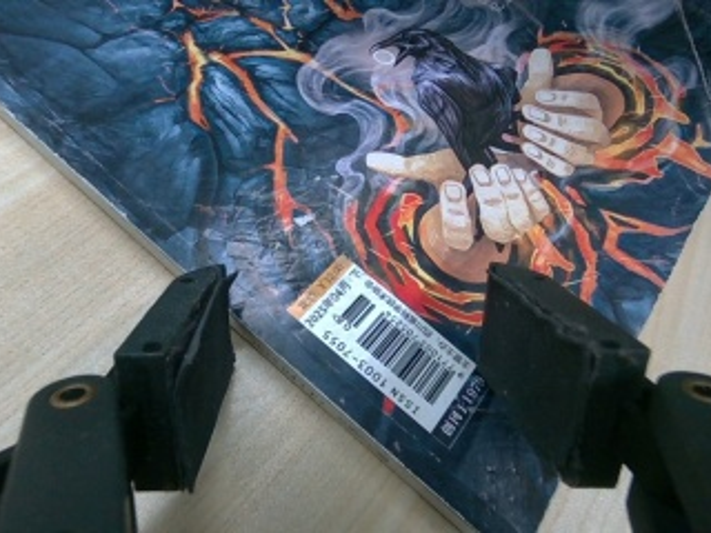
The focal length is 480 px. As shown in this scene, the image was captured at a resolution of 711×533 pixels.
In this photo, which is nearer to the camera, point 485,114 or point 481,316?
point 481,316

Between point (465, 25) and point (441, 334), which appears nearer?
point (441, 334)

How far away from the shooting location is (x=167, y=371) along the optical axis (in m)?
0.062

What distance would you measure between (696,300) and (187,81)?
0.506ft

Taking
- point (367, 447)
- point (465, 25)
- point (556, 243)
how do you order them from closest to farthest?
point (367, 447), point (556, 243), point (465, 25)

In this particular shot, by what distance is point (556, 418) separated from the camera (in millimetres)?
75

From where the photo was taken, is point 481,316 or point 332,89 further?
point 332,89

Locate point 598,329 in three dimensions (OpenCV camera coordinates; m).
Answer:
(0.035, 0.009, 0.073)

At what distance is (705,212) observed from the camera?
0.511 ft

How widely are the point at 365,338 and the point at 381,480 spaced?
30 millimetres

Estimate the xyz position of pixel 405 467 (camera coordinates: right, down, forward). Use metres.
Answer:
(0.010, 0.042, 0.101)

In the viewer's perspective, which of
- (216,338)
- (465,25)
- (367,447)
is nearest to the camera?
(216,338)

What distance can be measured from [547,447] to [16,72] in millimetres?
157

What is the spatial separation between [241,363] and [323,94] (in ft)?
0.250

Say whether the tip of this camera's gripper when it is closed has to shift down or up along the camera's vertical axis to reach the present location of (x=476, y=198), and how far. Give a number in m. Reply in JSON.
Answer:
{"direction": "up", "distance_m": 0.025}

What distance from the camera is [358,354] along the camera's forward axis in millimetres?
109

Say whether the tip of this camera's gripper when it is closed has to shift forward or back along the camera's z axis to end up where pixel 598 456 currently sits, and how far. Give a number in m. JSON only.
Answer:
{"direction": "back", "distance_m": 0.043}

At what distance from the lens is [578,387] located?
0.070m

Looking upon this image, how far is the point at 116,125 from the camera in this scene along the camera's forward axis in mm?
124

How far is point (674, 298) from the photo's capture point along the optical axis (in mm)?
138

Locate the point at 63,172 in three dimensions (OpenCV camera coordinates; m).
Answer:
(-0.076, -0.025, 0.119)

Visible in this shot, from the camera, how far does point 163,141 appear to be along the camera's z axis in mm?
119

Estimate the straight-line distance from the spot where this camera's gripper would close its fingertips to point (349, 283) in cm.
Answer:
0.5

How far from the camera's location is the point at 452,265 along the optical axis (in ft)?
0.373

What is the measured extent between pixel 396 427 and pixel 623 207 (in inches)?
3.72

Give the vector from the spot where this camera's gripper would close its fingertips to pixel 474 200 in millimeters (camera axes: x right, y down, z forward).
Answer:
(29, -24, 12)
